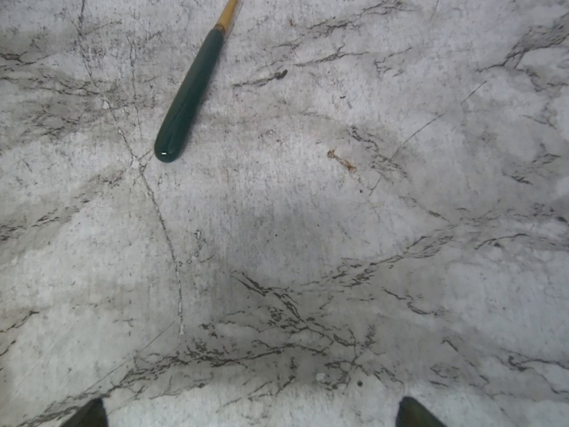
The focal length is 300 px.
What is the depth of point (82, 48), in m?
0.19
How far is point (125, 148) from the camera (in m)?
0.18
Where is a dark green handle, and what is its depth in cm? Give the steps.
Pixel: (175, 128)
Opposite edges: (162, 160), (217, 28)
Span in the image = √((217 − 162)² + (160 − 28)²) = 143 px
Real span ≈ 8.7 cm
Distance = focal length × real span / span in the image = 300 × 8.7 / 143 = 18.3 cm
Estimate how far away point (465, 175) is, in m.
0.17
